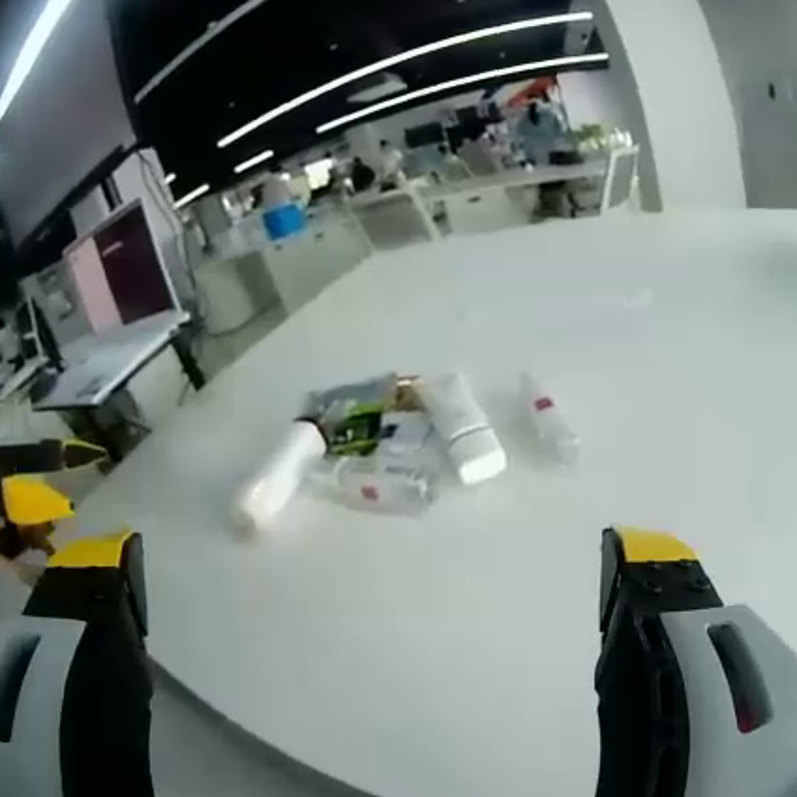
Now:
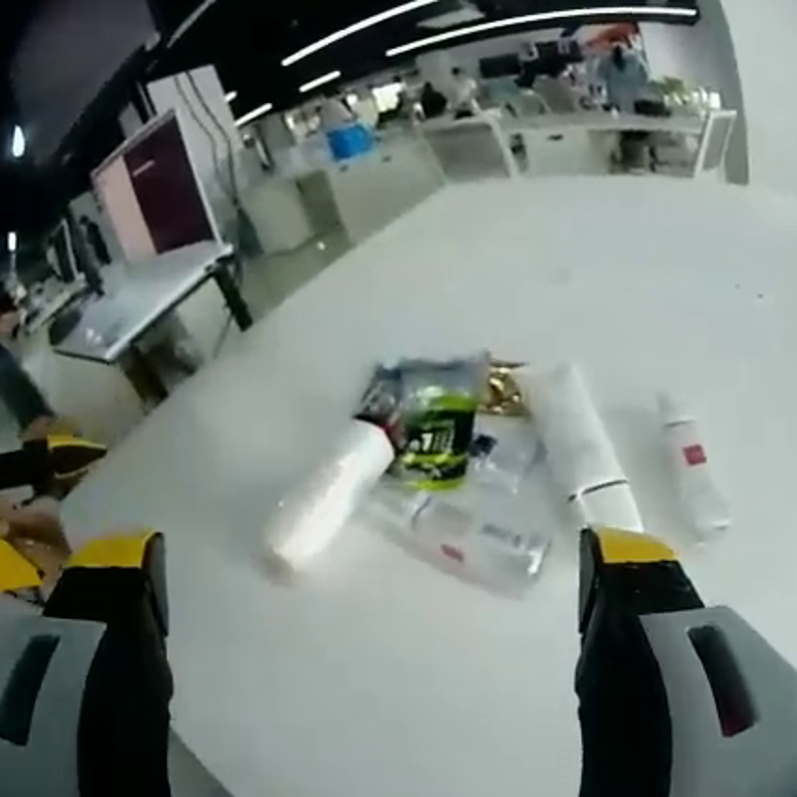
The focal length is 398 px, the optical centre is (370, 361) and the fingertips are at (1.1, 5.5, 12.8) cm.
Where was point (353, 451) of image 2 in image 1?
[296, 442]
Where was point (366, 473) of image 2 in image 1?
[307, 455]
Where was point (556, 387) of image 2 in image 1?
[443, 388]
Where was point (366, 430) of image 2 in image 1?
[304, 427]
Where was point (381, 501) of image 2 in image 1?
[318, 470]
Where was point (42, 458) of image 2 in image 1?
[56, 453]
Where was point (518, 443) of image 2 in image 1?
[416, 426]
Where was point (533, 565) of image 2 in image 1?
[422, 488]
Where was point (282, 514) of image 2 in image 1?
[247, 485]
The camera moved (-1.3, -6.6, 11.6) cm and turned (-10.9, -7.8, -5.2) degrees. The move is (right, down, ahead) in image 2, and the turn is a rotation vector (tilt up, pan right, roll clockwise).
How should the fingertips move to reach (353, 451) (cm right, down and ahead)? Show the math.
In image 1: (296, 442)
Lens distortion: small
Without the rotation = (296, 442) rotated by (10.9, 7.8, 5.2) degrees = (349, 360)
Disparity in y = 360 - 451 = -91 px
Pixels from centre = 360 - 361 = -1 px
Depth = (focal length * move down - pixels from centre * move ahead) / disparity = (398 * (-6.6) - (-1) * 11.6) / (-91) = (-2626.8 - (-11.6)) / (-91) = -2615.2 / (-91) = 28.7 cm
Right of the camera = (x - centre x) * depth / focal length = (353 - 370) * 28.7 / 398 = -1.2 cm
Down from the camera = (y - centre y) * depth / focal length = (451 - 361) * 28.7 / 398 = 6.5 cm
From the fingertips = (right, down, depth) - fingertips = (-1.2, 6.5, 28.7) - (1.1, 5.5, 12.8) = (-2.3, 1.0, 15.9) cm
Between the fingers? no
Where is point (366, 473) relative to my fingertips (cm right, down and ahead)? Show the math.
In image 1: (307, 455)
Lens distortion: small
Without the rotation = (307, 455) rotated by (10.9, 7.8, 5.2) degrees = (358, 373)
Disparity in y = 373 - 473 = -100 px
Pixels from centre = 373 - 361 = 12 px
Depth = (focal length * move down - pixels from centre * move ahead) / disparity = (398 * (-6.6) - 12 * 11.6) / (-100) = (-2626.8 - 139.2) / (-100) = -2766 / (-100) = 27.7 cm
Right of the camera ≈ -0.2 cm
Down from the camera ≈ 8.0 cm
From the fingertips = (right, down, depth) - fingertips = (-0.2, 8.0, 27.7) - (1.1, 5.5, 12.8) = (-1.3, 2.5, 14.9) cm
Between the fingers? no
